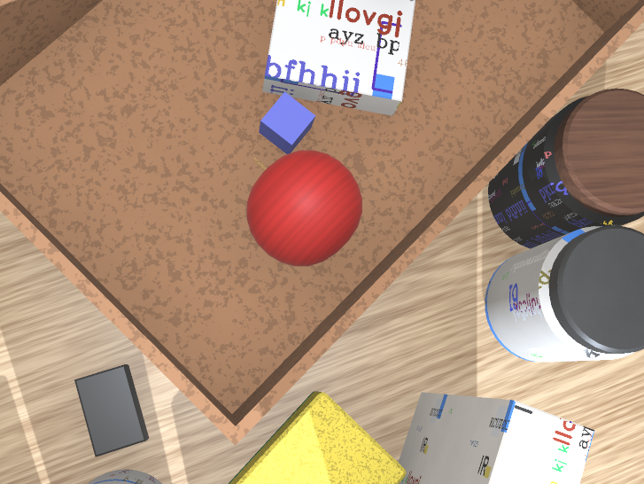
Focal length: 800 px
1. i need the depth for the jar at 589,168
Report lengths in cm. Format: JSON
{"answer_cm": 42.0}
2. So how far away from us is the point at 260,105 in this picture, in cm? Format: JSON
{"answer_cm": 52.4}
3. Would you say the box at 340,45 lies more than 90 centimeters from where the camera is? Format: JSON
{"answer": false}
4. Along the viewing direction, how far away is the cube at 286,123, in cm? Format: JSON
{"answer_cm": 49.9}
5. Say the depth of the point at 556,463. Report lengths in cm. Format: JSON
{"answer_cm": 34.4}
